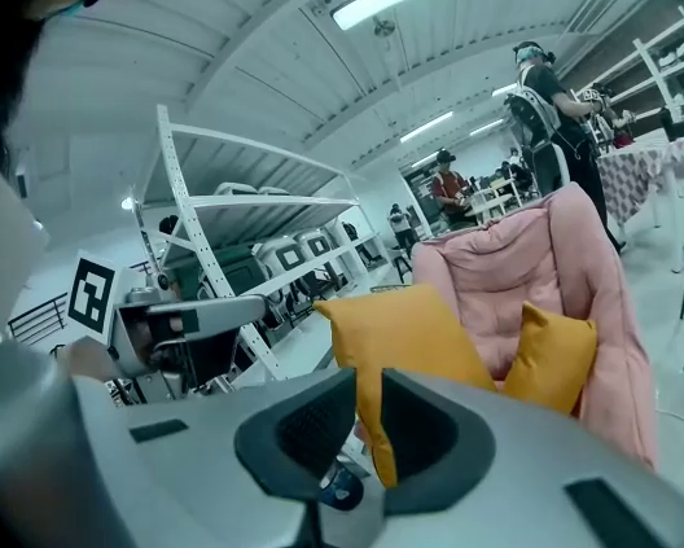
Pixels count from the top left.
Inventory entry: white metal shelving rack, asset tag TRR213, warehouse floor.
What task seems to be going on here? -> A gripper seems to be moving a yellow pillow on or off a pink chair.
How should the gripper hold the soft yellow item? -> Pinch the fabric firmly, without tugging hard
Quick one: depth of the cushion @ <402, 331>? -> 418 millimeters
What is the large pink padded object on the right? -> A cushioned chair
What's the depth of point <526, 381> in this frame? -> 230 millimeters
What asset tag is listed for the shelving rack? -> TRR213
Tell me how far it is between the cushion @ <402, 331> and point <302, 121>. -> 3047 millimeters
